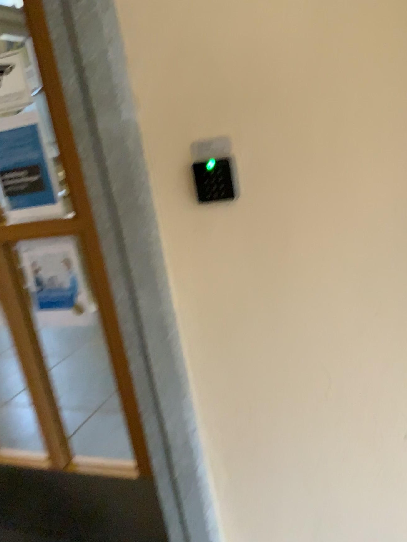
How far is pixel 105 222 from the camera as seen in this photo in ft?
3.61

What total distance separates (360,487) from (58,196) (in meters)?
1.11

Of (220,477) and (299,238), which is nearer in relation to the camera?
(299,238)

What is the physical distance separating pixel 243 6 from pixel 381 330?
668 millimetres

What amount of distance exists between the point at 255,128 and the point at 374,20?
0.89ft

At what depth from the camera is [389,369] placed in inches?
40.2

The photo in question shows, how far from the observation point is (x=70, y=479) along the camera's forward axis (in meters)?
1.81

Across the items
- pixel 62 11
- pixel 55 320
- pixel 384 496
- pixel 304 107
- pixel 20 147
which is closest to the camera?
pixel 304 107

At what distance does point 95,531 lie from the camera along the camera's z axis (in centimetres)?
186

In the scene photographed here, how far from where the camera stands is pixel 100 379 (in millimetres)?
3209

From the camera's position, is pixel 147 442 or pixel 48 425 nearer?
pixel 147 442

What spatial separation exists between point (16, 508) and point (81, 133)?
1.58 metres

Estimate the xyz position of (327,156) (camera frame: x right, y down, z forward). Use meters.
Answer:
(0.23, -0.21, 0.94)

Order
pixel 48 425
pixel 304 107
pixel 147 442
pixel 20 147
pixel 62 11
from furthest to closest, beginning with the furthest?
pixel 48 425 > pixel 20 147 > pixel 147 442 > pixel 62 11 > pixel 304 107

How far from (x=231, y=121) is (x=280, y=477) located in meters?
0.82

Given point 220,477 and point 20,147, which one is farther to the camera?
point 20,147

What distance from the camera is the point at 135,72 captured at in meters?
1.02

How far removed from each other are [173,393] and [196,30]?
2.57ft

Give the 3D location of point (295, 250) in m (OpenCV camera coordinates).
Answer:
(0.19, -0.04, 1.01)

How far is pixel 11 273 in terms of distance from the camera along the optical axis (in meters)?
1.67

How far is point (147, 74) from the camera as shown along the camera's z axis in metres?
1.01

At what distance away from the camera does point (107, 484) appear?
1730mm

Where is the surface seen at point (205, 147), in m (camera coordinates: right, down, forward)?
(0.01, -0.25, 1.01)
